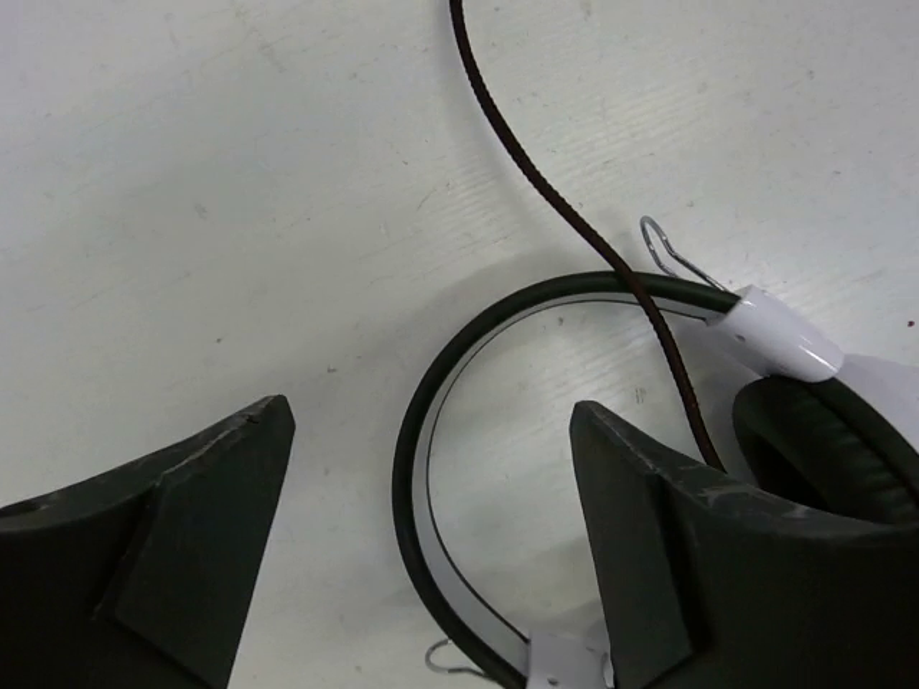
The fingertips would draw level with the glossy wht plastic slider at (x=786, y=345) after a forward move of 1.0 inches.
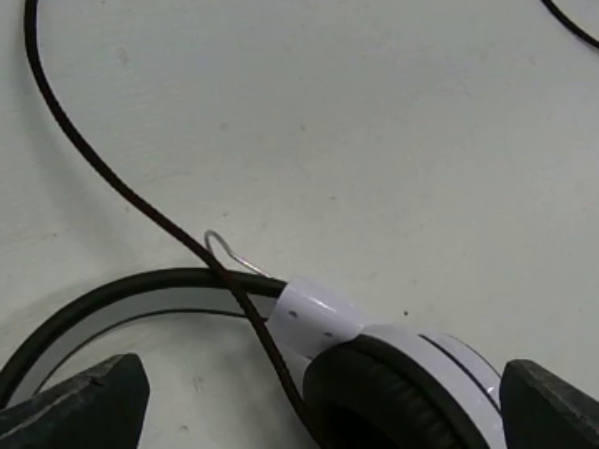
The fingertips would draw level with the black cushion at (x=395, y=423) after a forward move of 1.1 inches.
